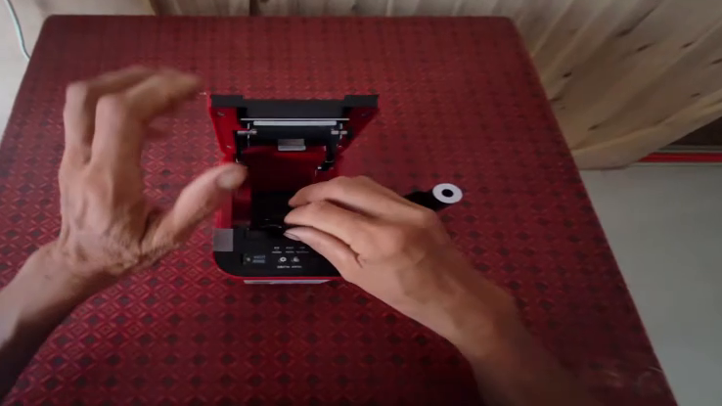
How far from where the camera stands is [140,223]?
0.136 meters

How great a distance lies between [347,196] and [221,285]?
19.8 centimetres

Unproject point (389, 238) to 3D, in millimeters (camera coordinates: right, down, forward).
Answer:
(13, 25, 176)

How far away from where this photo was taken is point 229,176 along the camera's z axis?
0.146 metres

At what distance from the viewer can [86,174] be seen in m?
0.115

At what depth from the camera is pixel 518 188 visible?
467 mm

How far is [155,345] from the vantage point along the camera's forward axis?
9.52 inches

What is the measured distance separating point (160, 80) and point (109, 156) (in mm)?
51

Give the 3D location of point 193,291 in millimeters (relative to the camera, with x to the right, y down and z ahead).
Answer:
(-166, 119, 279)

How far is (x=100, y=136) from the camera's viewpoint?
0.113 metres

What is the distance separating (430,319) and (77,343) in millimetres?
317

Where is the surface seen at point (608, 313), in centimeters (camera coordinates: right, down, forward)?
(25.0, 16.0, 42.1)

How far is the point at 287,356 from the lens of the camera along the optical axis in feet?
0.919

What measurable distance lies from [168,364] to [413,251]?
267 mm

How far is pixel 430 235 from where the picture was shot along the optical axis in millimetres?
190

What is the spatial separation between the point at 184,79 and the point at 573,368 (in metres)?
0.476

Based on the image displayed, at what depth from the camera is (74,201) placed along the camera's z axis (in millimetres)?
120

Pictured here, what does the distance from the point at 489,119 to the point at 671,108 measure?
0.985 m
